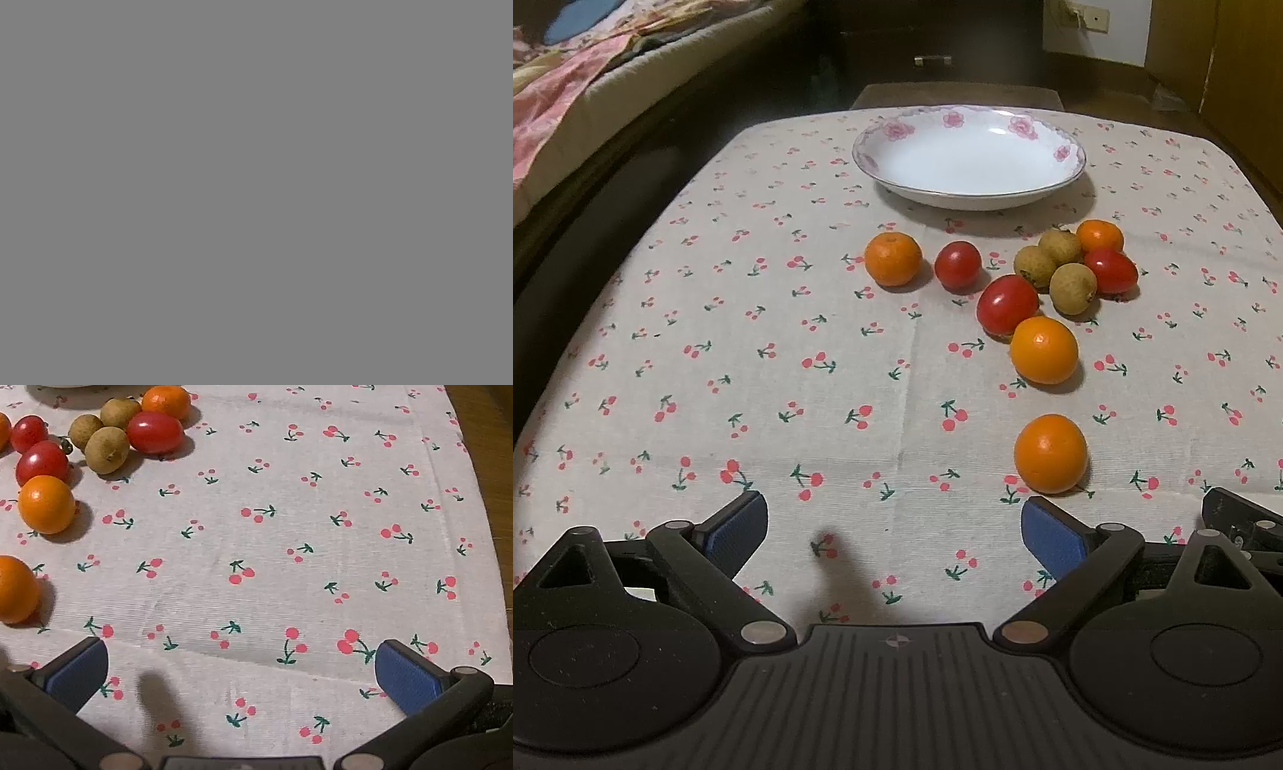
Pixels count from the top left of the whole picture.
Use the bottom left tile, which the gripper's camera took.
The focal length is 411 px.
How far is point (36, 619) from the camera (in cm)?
19.2
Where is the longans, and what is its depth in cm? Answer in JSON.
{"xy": [105, 435], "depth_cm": 23.9}
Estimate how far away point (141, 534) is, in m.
0.227
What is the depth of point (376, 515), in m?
0.235
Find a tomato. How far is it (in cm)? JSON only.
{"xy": [42, 461], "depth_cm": 23.0}
